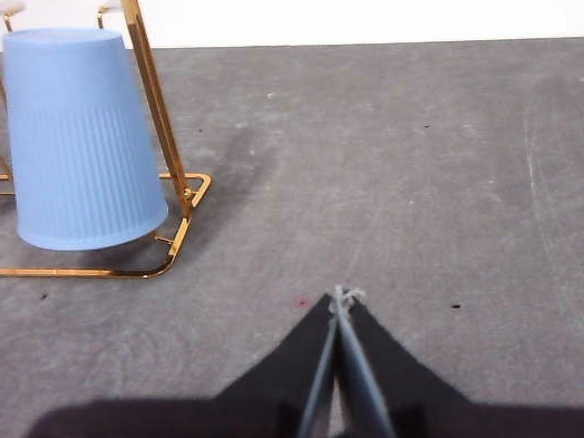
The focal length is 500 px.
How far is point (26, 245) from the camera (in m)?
0.346
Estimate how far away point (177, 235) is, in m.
0.347
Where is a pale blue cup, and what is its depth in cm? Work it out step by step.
Pixel: (87, 186)
Edge pixels: (74, 29), (95, 247)
Size in the image = √((95 - 74)² + (247 - 29)²) = 219 px
Real size ≈ 11.2 cm
Depth = focal length · real size / size in the image = 500 · 11.2 / 219 = 25.6 cm
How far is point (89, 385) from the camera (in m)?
0.251
